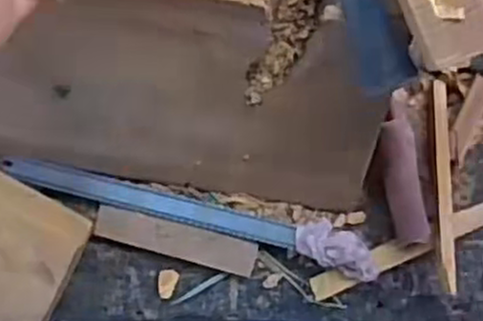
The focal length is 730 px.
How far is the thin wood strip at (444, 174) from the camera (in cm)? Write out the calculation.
Edges: (436, 79), (449, 293)
Physical span: about 18.4 cm
Span in the image = sqrt((449 - 436)^2 + (293 - 79)^2) = 214 px
Distance = focal length * physical span / span in the image = 730 * 18.4 / 214 = 62.8 cm
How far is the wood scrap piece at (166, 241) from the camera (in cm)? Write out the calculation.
Edges: (95, 219), (256, 262)
Physical span: about 14.0 cm
Span in the image = sqrt((256 - 95)^2 + (262 - 219)^2) = 167 px
Distance = focal length * physical span / span in the image = 730 * 14.0 / 167 = 61.2 cm
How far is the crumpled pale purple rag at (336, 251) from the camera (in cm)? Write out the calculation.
Edges: (295, 231), (378, 270)
Physical span: about 7.8 cm
Span in the image = sqrt((378 - 295)^2 + (270 - 231)^2) = 92 px
Distance = focal length * physical span / span in the image = 730 * 7.8 / 92 = 61.9 cm
